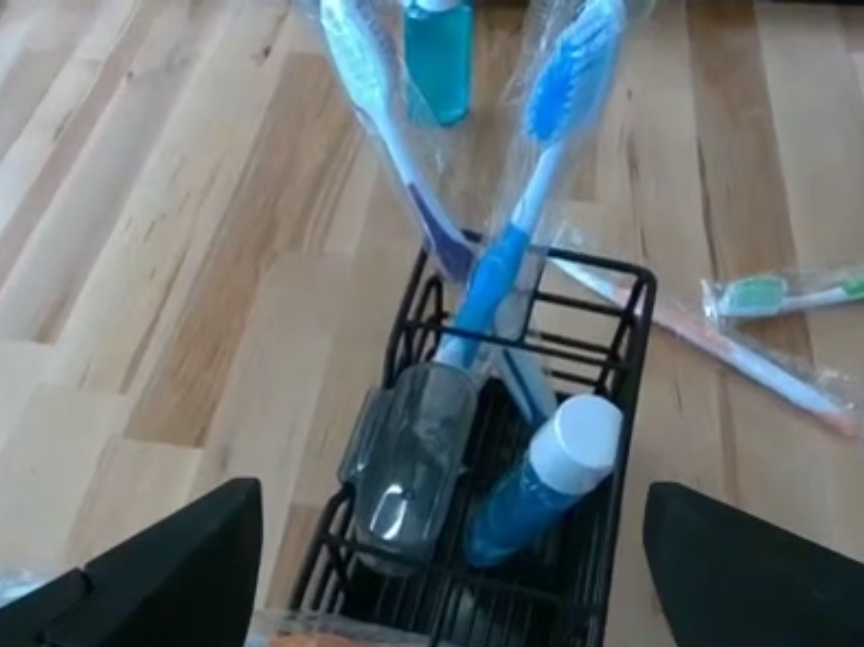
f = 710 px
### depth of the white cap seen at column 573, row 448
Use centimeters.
19.0 cm

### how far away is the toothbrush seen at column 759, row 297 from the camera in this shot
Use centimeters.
32.2 cm

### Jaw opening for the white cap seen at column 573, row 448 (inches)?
1.1 in

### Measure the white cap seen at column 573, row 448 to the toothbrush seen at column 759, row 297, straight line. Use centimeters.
18.9 cm

